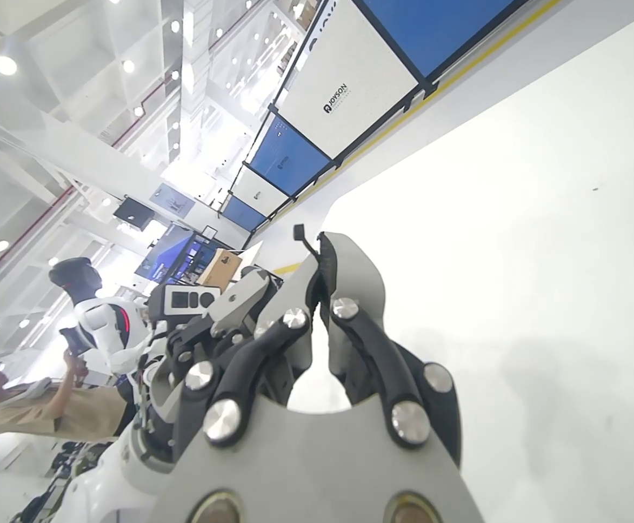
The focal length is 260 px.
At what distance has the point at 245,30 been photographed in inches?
194.73

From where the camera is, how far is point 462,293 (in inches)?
9.96

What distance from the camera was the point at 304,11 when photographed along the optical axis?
4.474 m

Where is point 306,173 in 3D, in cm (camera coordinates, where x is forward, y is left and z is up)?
(349.5, 10.8, 128.2)

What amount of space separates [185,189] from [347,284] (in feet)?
20.794

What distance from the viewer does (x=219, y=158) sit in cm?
559.6

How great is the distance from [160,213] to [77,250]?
1780mm

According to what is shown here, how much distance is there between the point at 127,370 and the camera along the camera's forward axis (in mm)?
1284

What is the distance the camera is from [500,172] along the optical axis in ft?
0.934

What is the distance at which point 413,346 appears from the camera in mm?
271

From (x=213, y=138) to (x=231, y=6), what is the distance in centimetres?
242.3

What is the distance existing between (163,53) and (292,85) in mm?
4238

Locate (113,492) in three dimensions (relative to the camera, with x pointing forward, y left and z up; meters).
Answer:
(0.190, 0.151, -0.172)

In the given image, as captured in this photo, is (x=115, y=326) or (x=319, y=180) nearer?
(x=115, y=326)

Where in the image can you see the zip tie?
[301, 233]

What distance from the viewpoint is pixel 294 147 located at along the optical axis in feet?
10.374

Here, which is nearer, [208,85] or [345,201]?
[345,201]

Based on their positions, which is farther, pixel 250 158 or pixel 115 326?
pixel 250 158
